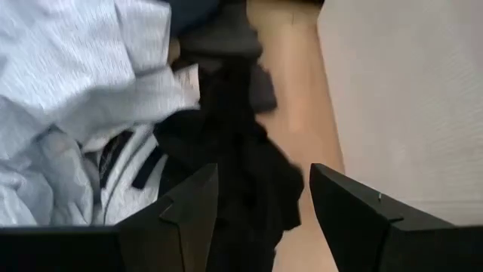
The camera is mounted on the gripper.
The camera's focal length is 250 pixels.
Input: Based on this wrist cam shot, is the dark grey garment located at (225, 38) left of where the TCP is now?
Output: Yes.
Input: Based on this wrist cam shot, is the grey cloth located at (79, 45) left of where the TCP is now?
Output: Yes.
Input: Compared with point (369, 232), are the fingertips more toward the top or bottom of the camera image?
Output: The fingertips are closer to the top edge than point (369, 232).
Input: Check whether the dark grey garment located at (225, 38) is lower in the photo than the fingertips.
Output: No.
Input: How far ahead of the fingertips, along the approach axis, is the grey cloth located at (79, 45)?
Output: The grey cloth located at (79, 45): 12.2 cm.
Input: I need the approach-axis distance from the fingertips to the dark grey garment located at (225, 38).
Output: 24.4 cm from the fingertips.
